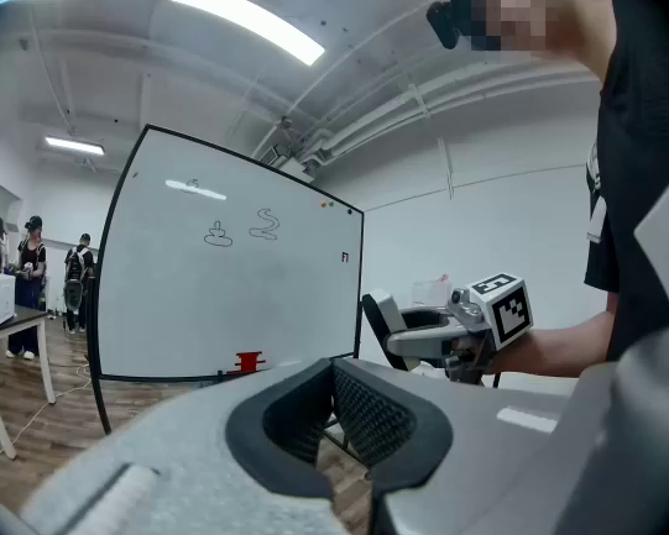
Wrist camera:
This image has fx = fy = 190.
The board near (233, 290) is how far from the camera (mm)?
652 millimeters.
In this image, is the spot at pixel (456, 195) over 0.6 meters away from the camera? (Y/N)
Y.
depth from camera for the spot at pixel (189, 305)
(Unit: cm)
54 centimeters.
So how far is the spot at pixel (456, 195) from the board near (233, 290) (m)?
1.83 meters.
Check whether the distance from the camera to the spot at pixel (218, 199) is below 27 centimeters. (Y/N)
N.
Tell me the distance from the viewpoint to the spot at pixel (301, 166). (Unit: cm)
258 centimeters.
